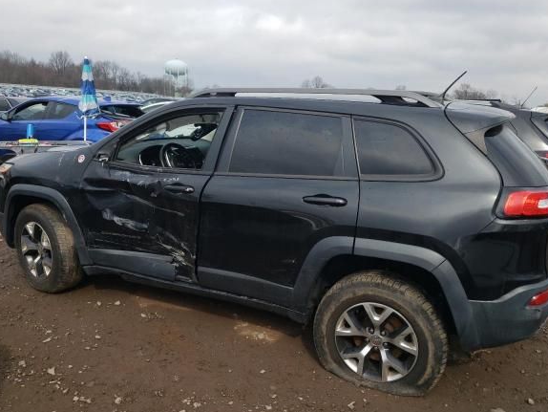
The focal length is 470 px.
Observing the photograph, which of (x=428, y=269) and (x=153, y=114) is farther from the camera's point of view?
(x=153, y=114)

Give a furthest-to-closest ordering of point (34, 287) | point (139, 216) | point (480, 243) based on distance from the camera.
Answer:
point (34, 287) → point (139, 216) → point (480, 243)

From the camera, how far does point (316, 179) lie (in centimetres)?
291

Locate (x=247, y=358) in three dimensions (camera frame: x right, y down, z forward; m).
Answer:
(-0.18, 1.06, 3.23)

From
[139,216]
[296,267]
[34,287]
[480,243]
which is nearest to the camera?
[480,243]

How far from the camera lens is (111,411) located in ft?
8.78

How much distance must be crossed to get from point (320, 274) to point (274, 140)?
0.94 metres

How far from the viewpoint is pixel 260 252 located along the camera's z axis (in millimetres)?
3079

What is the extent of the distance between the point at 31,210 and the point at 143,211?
125 cm

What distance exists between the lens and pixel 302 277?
117 inches

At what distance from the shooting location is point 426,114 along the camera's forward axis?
277cm

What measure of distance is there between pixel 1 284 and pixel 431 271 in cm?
382

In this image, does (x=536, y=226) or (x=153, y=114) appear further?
(x=153, y=114)

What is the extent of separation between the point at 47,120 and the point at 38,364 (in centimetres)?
769

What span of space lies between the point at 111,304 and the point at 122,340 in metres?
0.64

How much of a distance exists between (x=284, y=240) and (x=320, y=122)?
0.80 m

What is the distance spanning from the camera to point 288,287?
305cm

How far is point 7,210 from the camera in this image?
13.9ft

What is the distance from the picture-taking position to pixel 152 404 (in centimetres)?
274

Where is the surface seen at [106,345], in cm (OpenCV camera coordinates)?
(-119, 99, 336)

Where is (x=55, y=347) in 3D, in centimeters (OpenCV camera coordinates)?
(-153, 99, 332)

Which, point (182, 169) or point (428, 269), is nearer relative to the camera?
point (428, 269)

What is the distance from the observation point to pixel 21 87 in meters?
42.7
